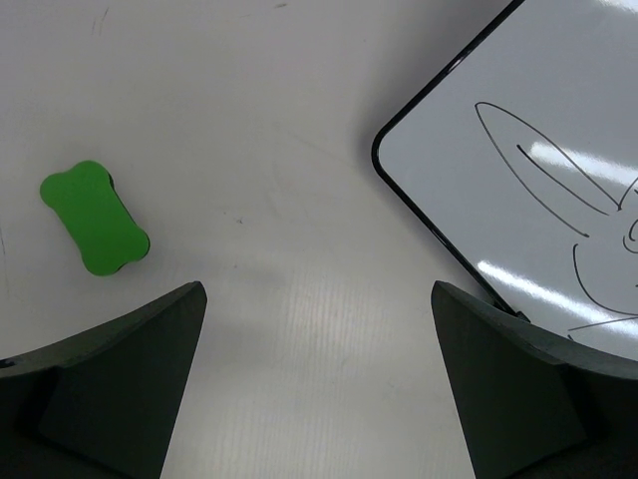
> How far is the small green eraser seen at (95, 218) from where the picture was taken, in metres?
0.250
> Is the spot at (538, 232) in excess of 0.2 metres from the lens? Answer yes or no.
Yes.
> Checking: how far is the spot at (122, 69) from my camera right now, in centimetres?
27.8
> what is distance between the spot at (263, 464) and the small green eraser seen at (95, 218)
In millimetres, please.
206
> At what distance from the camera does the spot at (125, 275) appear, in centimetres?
26.6
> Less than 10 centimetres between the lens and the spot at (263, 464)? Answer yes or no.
No.
